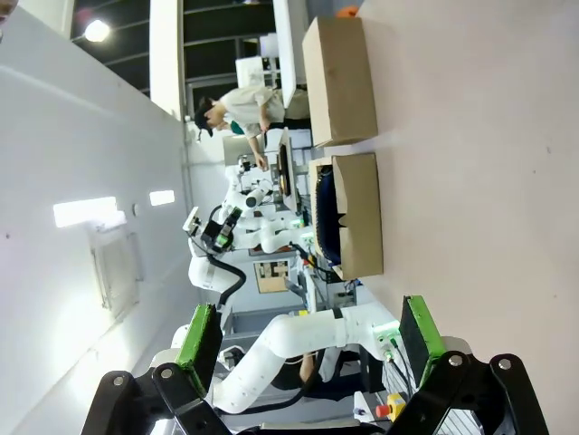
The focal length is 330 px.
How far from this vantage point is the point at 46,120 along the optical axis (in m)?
1.819

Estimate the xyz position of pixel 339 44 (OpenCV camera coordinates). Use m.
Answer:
(0.090, -0.323, 0.534)

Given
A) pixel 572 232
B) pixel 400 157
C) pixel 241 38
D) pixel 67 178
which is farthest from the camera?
pixel 241 38

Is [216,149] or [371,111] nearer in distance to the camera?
[371,111]

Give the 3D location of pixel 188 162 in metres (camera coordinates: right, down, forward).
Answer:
(-1.828, -1.100, 5.707)

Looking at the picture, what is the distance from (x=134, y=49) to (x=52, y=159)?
368.0 cm

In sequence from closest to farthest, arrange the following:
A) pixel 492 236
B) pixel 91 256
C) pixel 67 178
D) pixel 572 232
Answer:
1. pixel 572 232
2. pixel 492 236
3. pixel 67 178
4. pixel 91 256

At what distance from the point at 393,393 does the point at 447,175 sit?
88.8 centimetres

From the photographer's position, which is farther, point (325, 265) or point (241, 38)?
point (241, 38)

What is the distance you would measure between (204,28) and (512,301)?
6.207m

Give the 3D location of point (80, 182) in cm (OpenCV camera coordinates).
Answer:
(-172.2, -33.7, 232.0)

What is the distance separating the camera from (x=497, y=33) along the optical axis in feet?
0.718

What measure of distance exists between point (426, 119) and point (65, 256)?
2496 millimetres

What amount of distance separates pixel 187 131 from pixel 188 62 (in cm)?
128.6

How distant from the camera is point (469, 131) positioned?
0.305 m

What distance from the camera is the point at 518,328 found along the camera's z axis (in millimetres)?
250

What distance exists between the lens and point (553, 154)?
0.632ft

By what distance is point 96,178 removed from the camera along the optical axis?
259.8 cm

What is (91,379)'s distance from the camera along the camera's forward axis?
208.7 cm

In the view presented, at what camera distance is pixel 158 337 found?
3.740 m

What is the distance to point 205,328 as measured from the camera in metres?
0.120

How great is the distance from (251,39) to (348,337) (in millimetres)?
5670

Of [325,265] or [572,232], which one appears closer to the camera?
[572,232]
